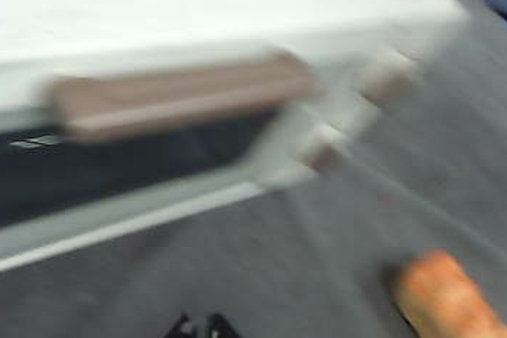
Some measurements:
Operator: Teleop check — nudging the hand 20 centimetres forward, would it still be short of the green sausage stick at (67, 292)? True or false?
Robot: I can't find the green sausage stick in this picture.
Operator: I'm aiming for the golden-orange bread at (458, 319): left or right from here?
Robot: I'd say right.
